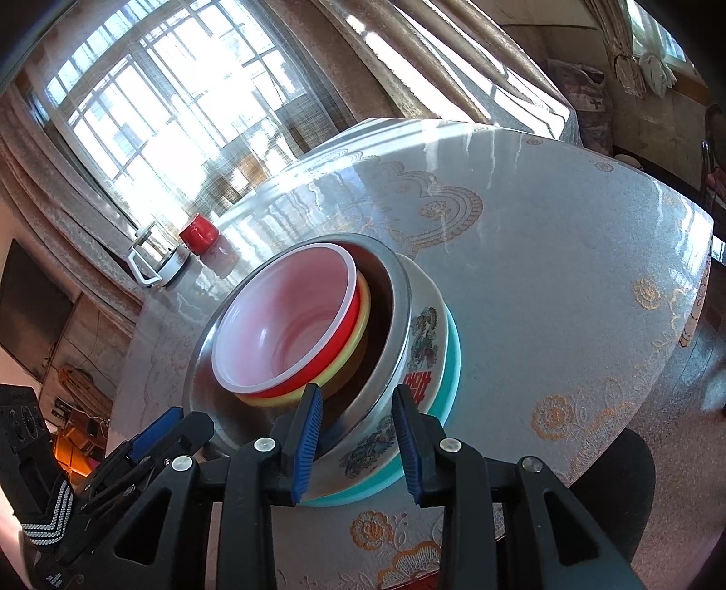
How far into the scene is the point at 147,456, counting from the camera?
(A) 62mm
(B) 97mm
B
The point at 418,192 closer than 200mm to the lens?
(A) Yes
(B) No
B
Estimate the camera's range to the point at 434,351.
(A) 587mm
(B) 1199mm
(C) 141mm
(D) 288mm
C
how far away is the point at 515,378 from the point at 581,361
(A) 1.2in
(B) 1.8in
B
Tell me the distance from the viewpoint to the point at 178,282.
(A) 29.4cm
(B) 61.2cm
B
